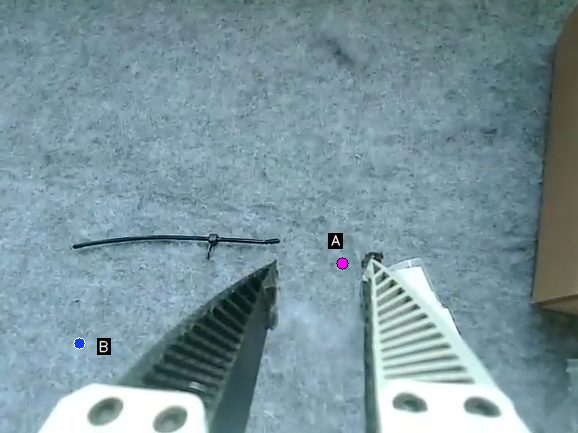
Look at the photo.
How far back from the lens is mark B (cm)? 20.4 cm
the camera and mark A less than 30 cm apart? yes
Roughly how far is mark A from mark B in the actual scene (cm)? 13.7 cm
